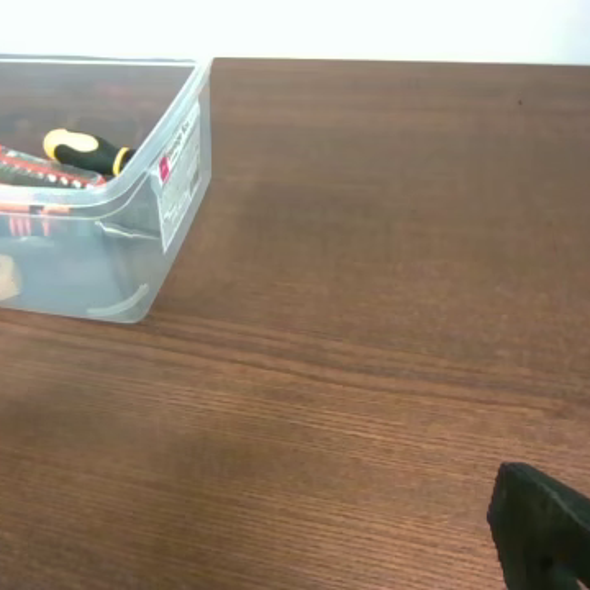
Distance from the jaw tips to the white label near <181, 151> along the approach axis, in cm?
24.3 cm forward.
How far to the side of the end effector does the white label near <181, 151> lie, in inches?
It comes to 1.2 in left.
